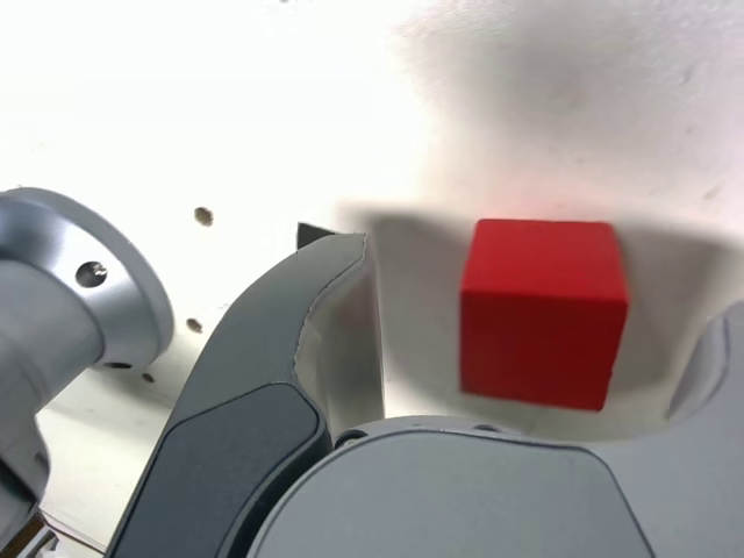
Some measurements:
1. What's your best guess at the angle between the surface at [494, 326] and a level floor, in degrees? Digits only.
12
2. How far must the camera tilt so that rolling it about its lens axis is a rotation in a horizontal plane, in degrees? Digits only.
39
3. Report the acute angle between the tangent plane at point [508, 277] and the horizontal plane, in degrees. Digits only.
86
